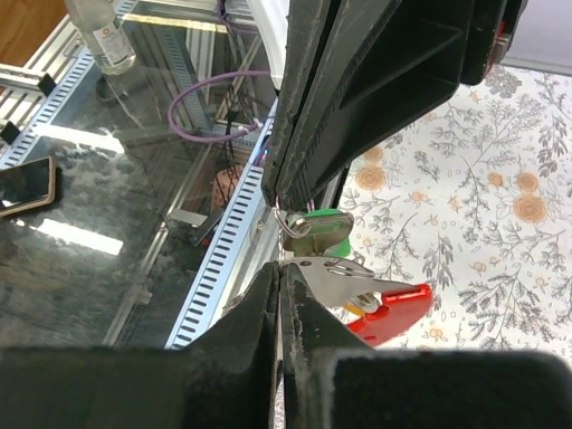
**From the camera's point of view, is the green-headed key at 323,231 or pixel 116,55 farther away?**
Pixel 116,55.

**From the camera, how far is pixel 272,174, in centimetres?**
Roughly 14 cm.

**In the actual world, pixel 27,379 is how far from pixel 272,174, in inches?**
Roughly 4 in.

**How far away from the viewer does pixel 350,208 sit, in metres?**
Roughly 0.57 m.

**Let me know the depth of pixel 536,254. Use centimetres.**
Roughly 52 cm.

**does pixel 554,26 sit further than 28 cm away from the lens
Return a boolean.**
True

